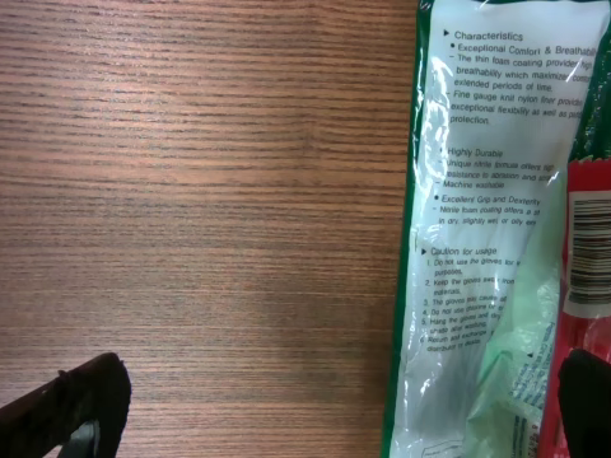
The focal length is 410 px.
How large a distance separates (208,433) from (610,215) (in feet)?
0.542

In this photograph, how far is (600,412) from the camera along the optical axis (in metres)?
0.069

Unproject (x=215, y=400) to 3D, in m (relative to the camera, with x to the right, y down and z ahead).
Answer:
(-0.036, 0.069, 0.170)

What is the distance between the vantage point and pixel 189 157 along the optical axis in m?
0.146

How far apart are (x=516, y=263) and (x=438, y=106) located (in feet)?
0.198

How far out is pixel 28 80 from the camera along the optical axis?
0.143m

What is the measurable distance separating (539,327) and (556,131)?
62mm

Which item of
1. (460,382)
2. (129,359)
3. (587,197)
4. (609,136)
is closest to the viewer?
(587,197)

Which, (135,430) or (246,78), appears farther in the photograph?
(135,430)

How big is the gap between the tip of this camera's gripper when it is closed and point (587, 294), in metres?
0.064

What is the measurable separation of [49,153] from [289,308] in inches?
3.88

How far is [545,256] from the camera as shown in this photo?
120mm

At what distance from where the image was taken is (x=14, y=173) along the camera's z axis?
0.494 feet

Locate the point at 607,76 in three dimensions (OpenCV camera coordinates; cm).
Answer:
(9.2, -4.6, 11.7)

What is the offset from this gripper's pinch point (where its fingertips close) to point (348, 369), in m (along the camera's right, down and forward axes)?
(0.009, 0.022, 0.069)

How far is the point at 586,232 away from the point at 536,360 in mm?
50

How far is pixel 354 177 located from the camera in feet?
0.472

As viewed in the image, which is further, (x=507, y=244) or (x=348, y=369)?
(x=348, y=369)

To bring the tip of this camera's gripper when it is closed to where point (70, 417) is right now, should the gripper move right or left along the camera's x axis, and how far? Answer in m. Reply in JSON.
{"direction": "left", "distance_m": 0.049}

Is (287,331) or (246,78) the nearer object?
(246,78)

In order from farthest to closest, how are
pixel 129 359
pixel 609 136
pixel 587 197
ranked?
pixel 129 359 > pixel 609 136 > pixel 587 197

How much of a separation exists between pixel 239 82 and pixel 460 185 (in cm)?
7.9

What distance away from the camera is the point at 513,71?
11.9cm

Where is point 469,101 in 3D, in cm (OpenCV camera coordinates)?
(5.0, -3.9, 12.1)

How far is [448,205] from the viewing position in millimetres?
130

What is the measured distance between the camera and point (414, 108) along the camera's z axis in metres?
0.127

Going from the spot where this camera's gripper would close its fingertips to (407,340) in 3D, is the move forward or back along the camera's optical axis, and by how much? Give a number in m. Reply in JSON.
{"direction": "forward", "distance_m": 0.046}
